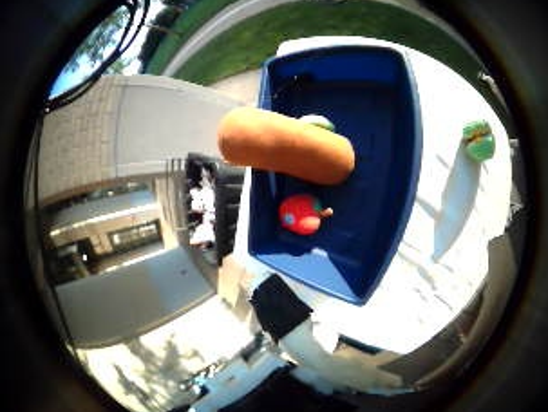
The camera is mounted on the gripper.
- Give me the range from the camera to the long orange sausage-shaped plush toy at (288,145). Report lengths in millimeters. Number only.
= 147
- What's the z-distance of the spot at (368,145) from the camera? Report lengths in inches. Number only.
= 7.7
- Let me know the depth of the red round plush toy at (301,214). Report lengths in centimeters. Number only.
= 22.4
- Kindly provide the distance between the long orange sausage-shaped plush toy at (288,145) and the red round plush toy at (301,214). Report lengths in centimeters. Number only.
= 11.6
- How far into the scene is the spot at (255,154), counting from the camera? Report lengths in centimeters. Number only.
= 14.9
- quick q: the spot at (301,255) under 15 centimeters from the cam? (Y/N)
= N
